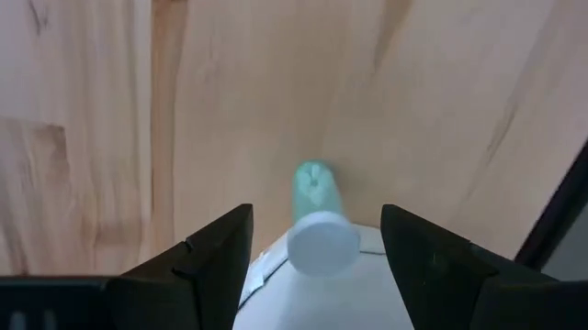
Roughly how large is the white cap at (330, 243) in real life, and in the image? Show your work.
Physical size ≈ 3.0 cm
Edge pixels: (288, 243), (358, 243)
Size in the image = 358 - 288 = 70 px
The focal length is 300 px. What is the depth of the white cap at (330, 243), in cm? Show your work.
Distance = focal length · physical size / size in the image = 300 · 3.0 / 70 = 12.9 cm
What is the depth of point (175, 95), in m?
0.158
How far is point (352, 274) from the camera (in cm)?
15.0
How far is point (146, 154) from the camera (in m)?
0.170
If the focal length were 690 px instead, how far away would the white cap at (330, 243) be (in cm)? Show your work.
Distance = focal length · physical size / size in the image = 690 · 3.0 / 70 = 29.6 cm
